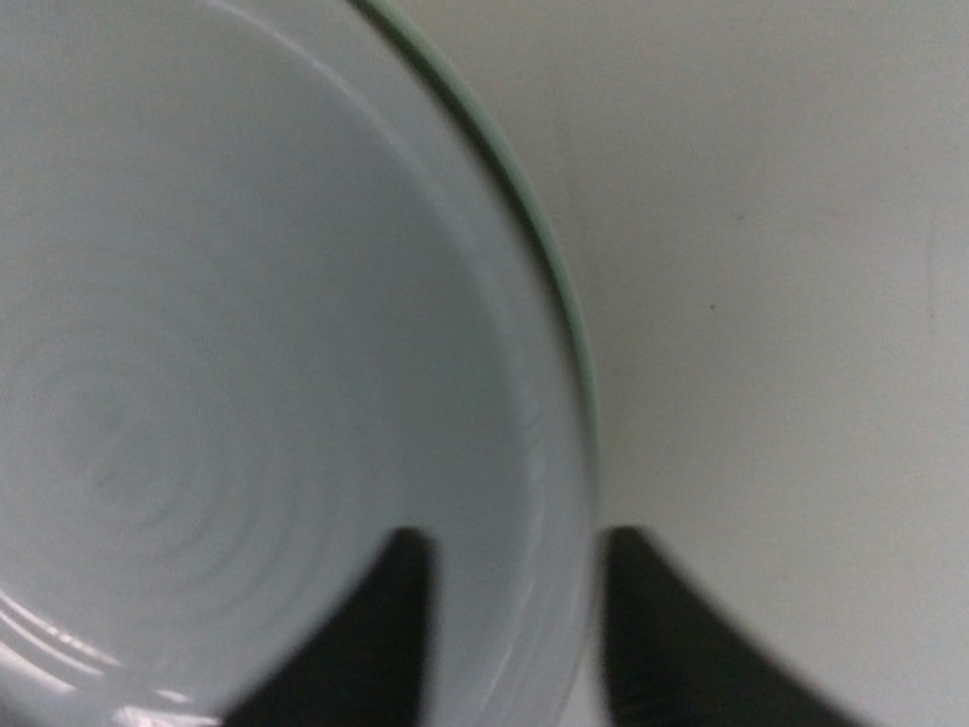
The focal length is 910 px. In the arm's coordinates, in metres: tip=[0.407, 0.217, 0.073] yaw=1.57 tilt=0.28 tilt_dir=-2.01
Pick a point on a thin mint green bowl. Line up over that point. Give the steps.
Thin mint green bowl: at (519, 204)
Spot straight below the gripper: (576, 457)
Gap right in the picture ≈ -0.012 m
Gap up in the picture ≈ 0.047 m
Picture right, in the arm's axes = (cos(yaw), sin(yaw)) = (cos(1.57), sin(1.57)) = (0.001, 1.000)
Picture up, in the arm's axes = (-sin(yaw), cos(yaw)) = (-1.000, 0.001)
Move = gap right · picture right + gap up · picture up = -0.012 · (0.001, 1.000) + 0.047 · (-1.000, 0.001) = (-0.047, -0.012) m
Goal = tip + move = (0.407, 0.217) + (-0.047, -0.012) = (0.360, 0.205) m
Length of the move = √((-0.047)² + (-0.012)²) = 0.049 m
Lined up before moving (within 0.02 m)? 0.049 ≥ 0.02, so no
